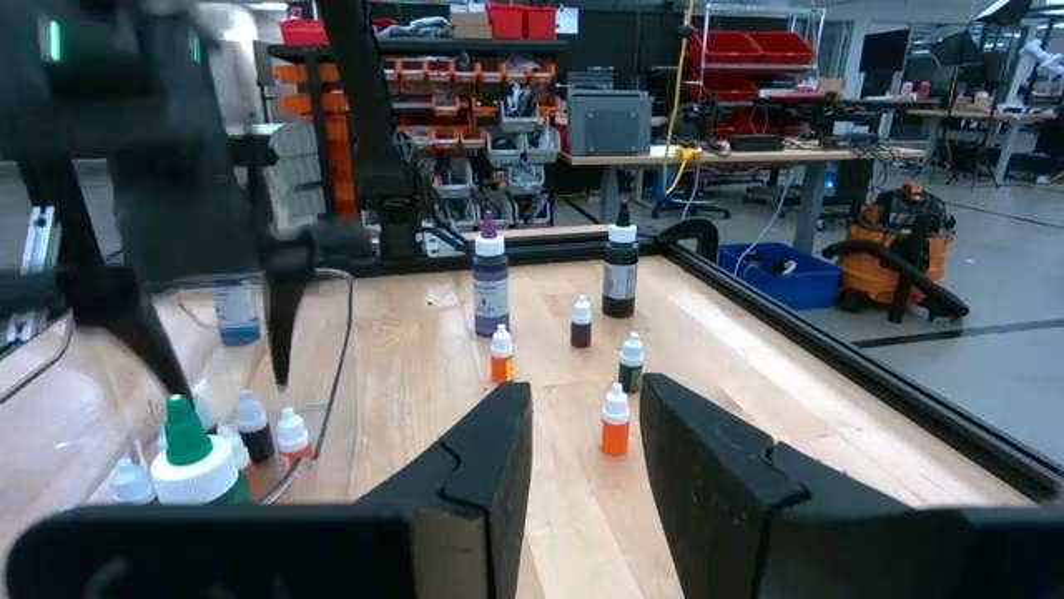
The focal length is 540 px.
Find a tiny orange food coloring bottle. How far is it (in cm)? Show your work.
Position in the image: (615, 410)
Edges: (615, 383), (615, 455)
Span in pixels = 455 - 383 = 72 px
Actual span ≈ 4.7 cm
Distance = focal length · actual span / span in pixels = 540 · 4.7 / 72 = 35.2 cm
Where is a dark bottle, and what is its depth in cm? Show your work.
Position in the image: (622, 248)
Edges: (617, 317), (625, 202)
Span in pixels = √((625 - 617)² + (317 - 202)²) = 115 px
Actual span ≈ 12.3 cm
Distance = focal length · actual span / span in pixels = 540 · 12.3 / 115 = 57.8 cm
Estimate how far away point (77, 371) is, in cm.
46.4
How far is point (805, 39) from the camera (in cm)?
366.6
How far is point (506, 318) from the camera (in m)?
0.531
